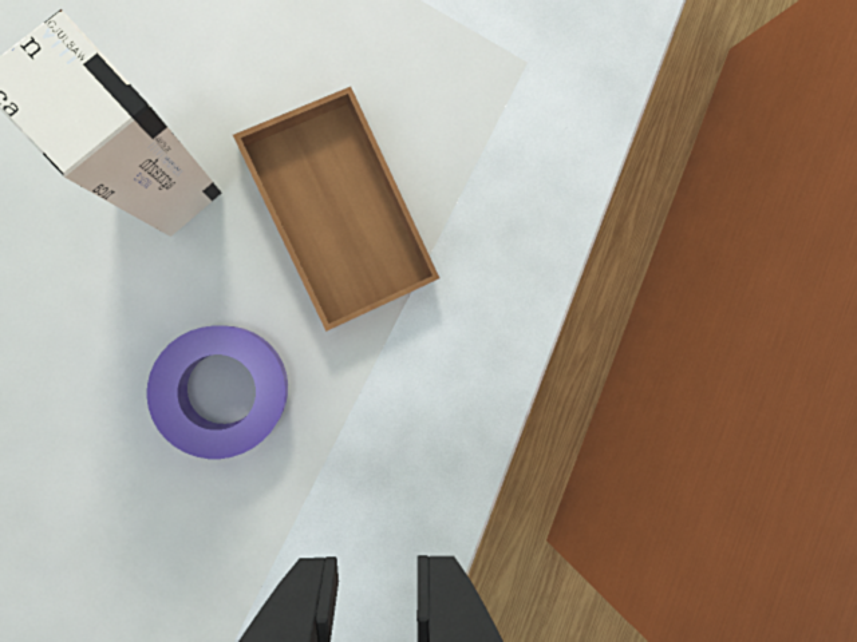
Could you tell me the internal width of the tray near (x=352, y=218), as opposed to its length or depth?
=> 0.051 m
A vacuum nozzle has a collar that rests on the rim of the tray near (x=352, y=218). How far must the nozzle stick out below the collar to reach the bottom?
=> 0.014 m
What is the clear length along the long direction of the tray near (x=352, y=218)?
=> 0.088 m
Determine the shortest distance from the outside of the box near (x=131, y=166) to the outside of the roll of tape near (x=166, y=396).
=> 0.044 m
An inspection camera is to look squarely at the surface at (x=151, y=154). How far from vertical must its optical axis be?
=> 90 deg
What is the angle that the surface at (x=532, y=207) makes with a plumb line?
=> 90 deg
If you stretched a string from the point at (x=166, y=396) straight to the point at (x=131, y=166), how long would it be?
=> 0.108 m
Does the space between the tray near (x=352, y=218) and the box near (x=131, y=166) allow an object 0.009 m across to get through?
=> yes
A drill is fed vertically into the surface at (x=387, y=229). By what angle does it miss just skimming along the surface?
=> 90 deg
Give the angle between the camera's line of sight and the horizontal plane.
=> 82 deg
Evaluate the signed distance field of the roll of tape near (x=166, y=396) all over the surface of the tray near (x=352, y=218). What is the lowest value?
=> 0.024 m
